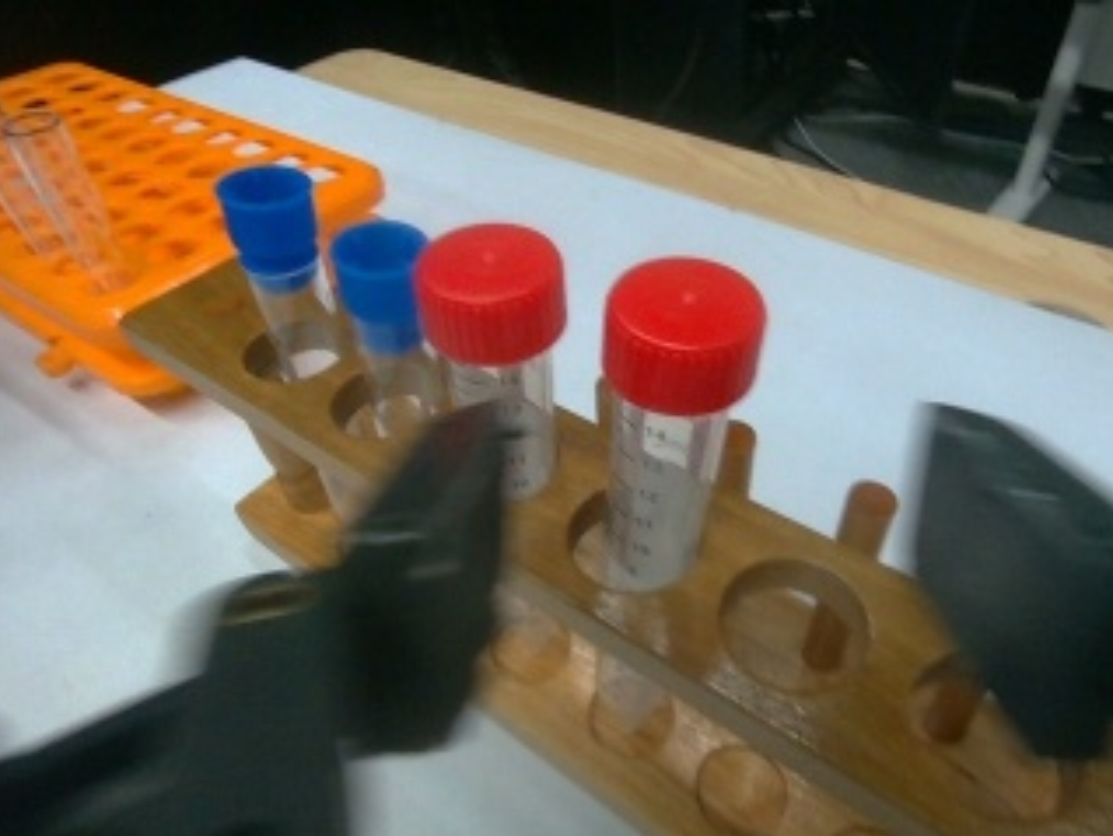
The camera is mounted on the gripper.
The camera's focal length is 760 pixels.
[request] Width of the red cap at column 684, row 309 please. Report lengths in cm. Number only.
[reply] 1.8
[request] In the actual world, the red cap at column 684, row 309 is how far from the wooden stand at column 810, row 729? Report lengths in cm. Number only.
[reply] 5.9
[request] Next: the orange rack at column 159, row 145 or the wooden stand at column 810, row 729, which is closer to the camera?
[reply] wooden stand
